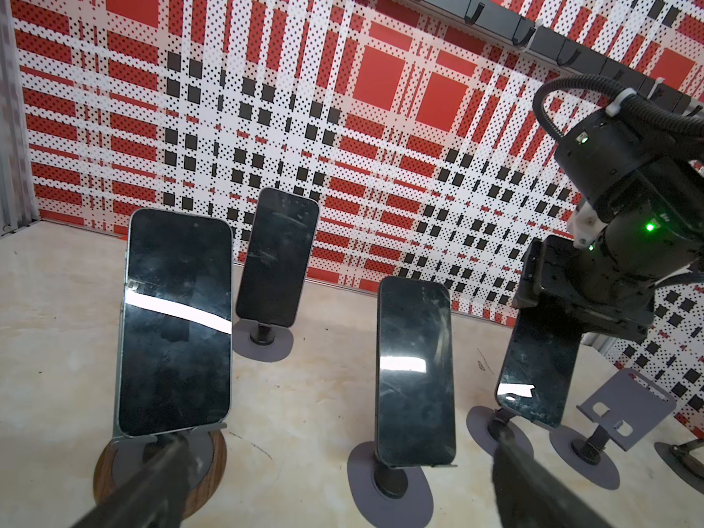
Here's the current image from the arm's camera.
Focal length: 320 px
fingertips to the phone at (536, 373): 36 cm
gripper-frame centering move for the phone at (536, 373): 23 cm to the right and 16 cm down
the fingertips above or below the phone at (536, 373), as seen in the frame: below
